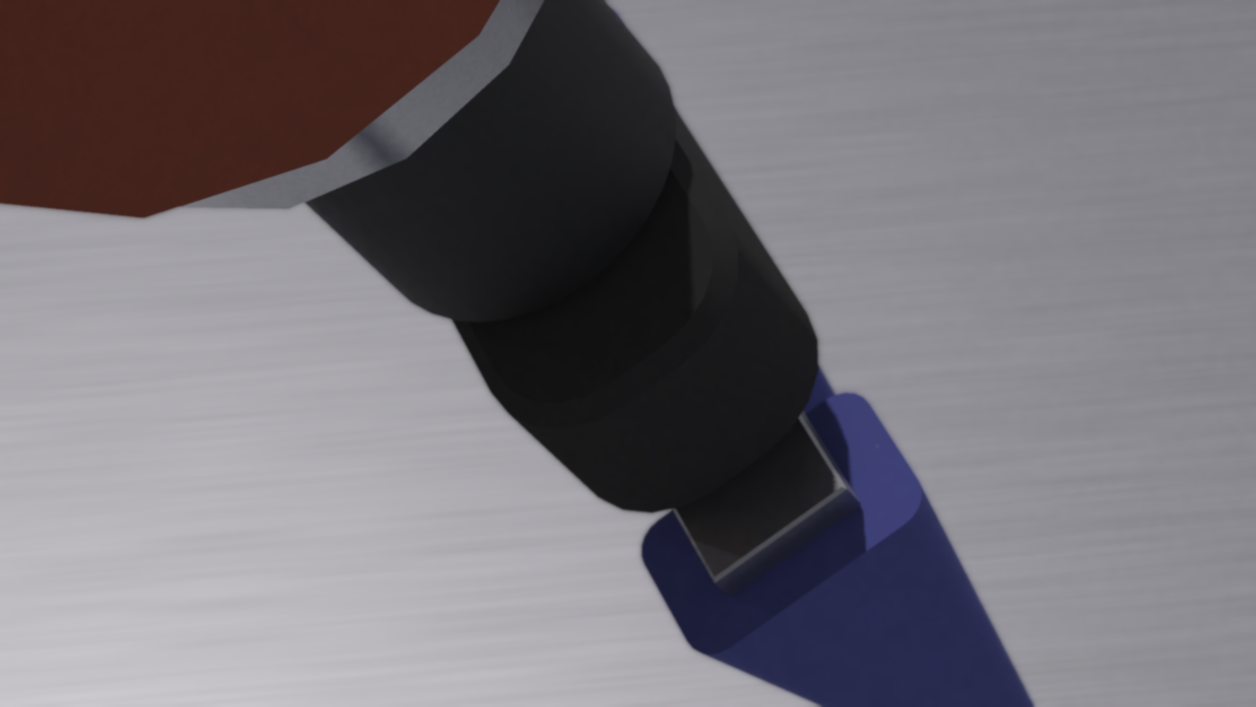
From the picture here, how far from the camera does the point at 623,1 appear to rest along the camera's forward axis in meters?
1.270

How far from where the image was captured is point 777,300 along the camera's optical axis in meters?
0.446

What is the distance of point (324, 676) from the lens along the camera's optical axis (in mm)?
950

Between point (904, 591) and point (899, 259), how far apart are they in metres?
0.662

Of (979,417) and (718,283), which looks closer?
(718,283)

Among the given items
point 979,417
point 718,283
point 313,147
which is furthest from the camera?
point 979,417

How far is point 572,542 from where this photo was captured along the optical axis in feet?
3.276

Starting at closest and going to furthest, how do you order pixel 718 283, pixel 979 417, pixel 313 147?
1. pixel 313 147
2. pixel 718 283
3. pixel 979 417

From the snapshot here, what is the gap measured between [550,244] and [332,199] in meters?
0.030

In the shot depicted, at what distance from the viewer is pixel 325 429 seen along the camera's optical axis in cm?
104.8

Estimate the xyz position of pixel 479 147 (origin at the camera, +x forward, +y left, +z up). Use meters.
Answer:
(0.413, 0.019, 0.026)

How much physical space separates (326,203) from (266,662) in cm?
54.9

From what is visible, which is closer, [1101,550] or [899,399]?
[1101,550]

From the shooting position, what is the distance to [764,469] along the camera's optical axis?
455 millimetres

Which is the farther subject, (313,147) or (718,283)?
(718,283)

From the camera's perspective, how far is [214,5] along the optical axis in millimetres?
337

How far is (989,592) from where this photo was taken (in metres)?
0.975

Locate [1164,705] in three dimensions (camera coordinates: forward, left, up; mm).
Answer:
(933, -155, -102)

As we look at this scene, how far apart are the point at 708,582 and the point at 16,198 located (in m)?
0.150

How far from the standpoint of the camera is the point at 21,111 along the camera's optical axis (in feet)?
1.088

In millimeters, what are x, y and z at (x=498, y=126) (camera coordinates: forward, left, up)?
(413, 17, 29)

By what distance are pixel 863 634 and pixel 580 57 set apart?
101 millimetres
